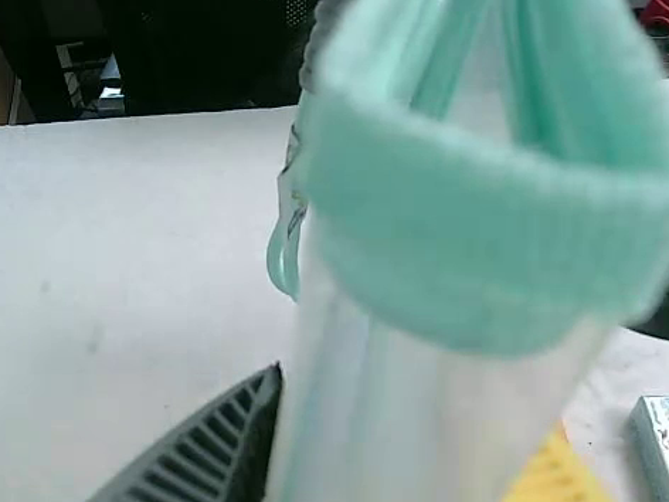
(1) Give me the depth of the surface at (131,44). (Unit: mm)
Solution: 601 millimetres
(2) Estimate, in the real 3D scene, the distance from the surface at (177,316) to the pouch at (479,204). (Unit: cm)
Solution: 27 centimetres
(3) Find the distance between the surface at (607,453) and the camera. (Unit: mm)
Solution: 264 millimetres
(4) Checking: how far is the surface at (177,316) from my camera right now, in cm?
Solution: 31 centimetres
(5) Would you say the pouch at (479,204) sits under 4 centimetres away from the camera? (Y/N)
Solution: N
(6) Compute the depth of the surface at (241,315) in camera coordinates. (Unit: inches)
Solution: 12 inches
